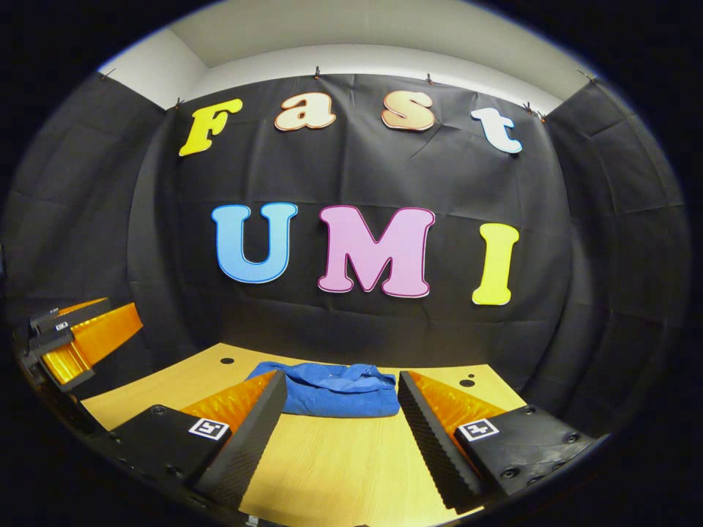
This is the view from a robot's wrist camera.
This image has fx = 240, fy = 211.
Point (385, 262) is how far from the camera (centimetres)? 72.5 cm
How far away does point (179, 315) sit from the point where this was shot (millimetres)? 796 mm
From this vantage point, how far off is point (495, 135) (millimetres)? 668 mm
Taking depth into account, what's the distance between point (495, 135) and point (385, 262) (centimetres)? 76.0 cm
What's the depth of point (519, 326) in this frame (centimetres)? 70.4 cm
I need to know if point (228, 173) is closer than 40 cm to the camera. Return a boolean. false
